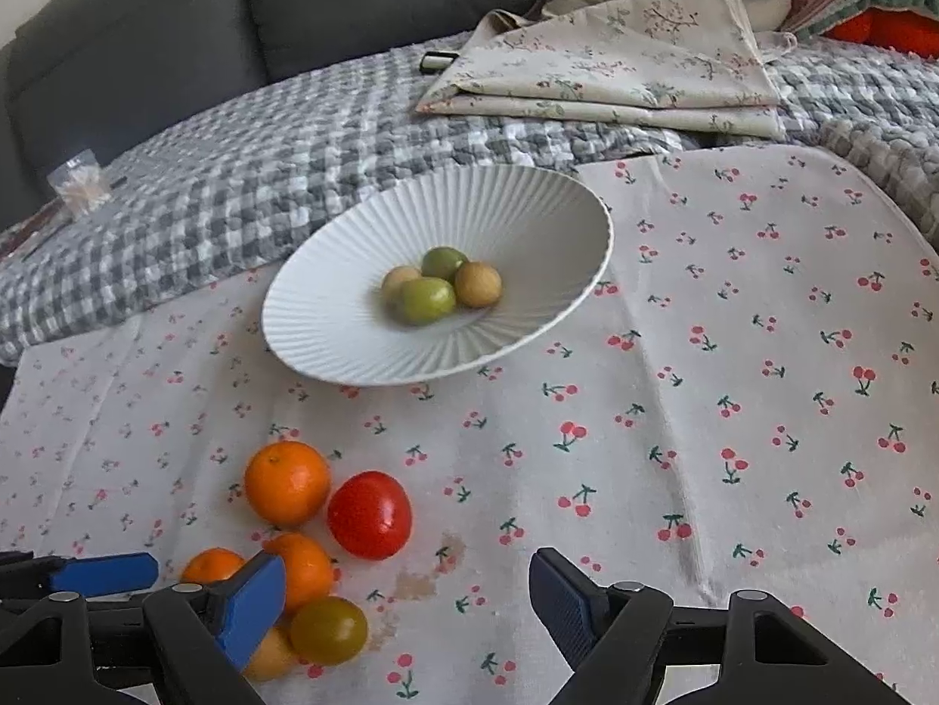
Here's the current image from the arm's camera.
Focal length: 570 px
In the real world, how wide is the yellow fruit at (476, 282)? Reply in plain English.
It's about 28mm across.

need width of the tomato at (371, 507)
Reply in plain English.
Close to 37mm.

I want the one farther from the camera, the plate or the tomato at (371, 507). Reply in plain English.
The plate, I'd say.

What's the straight distance from the plate at (535, 224) over to the tomato at (371, 507)? Reply in plain English.
Approximately 213mm.

Tell me the distance from the viewpoint to the yellow fruit at (476, 282). Reply in plain English.
I'd say 317mm.

